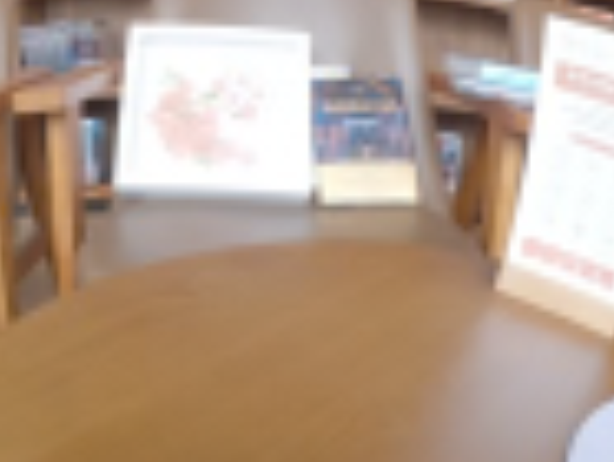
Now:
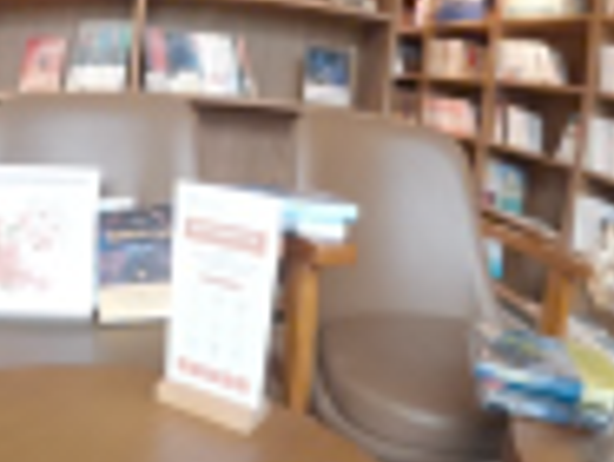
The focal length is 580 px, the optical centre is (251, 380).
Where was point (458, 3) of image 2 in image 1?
out of view
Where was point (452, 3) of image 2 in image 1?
out of view
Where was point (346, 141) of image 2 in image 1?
hidden
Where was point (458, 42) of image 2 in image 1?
out of view
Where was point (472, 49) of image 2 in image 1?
out of view
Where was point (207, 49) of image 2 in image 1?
out of view
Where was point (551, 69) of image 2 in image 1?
out of view
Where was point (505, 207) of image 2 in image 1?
out of view
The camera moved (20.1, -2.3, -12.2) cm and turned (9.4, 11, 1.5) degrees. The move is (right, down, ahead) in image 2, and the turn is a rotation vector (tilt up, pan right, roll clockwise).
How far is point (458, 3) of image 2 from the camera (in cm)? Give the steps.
In image 1: out of view, so can't triangulate
Estimated depth ≈ 278.5 cm
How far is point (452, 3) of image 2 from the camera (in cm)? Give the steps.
In image 1: out of view, so can't triangulate
Estimated depth ≈ 283.1 cm
